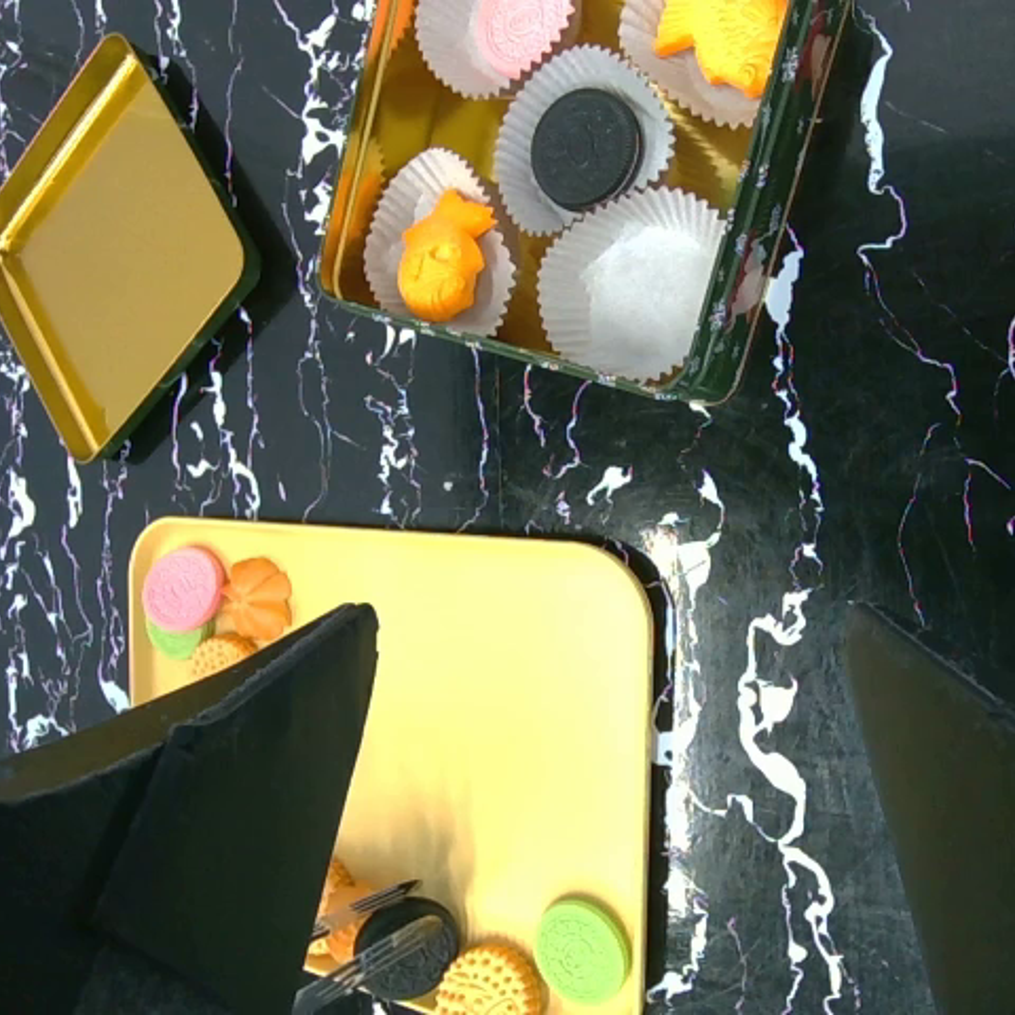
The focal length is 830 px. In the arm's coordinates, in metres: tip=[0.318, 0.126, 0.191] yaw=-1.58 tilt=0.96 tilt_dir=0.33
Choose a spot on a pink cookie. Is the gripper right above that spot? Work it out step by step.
Pink cookie: at (182, 586)
Spot straight below the gripper: (817, 572)
Error right in the picture ≈ -0.324 m
Error up in the picture ≈ -0.012 m
Picture right, in the arm's axes = (cos(yaw), sin(yaw)) = (cos(-1.58), sin(-1.58)) = (-0.009, -1.000)
Picture up, in the arm's axes = (-sin(yaw), cos(yaw)) = (1.000, -0.009)
Move = error right · picture right + error up · picture up = -0.324 · (-0.009, -1.000) + (-0.012) · (1.000, -0.009) = (-0.009, 0.324) m
New position = tip + move = (0.318, 0.126) + (-0.009, 0.324) = (0.309, 0.450) m
Length of the move = √((-0.009)² + 0.324²) = 0.324 m
Lined up (within 0.02 m)? 0.324 ≥ 0.02, so no
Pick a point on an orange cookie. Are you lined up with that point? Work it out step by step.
Orange cookie: at (489, 977)
Spot straight below the gripper: (817, 572)
Error right in the picture ≈ -0.141 m
Error up in the picture ≈ -0.179 m
Picture right, in the arm's axes = (cos(yaw), sin(yaw)) = (cos(-1.58), sin(-1.58)) = (-0.009, -1.000)
Picture up, in the arm's axes = (-sin(yaw), cos(yaw)) = (1.000, -0.009)
Move = error right · picture right + error up · picture up = -0.141 · (-0.009, -1.000) + (-0.179) · (1.000, -0.009) = (-0.178, 0.143) m
New position = tip + move = (0.318, 0.126) + (-0.178, 0.143) = (0.140, 0.269) m
Length of the move = √((-0.178)² + 0.143²) = 0.228 m
Lined up (within 0.02 m)? 0.228 ≥ 0.02, so no
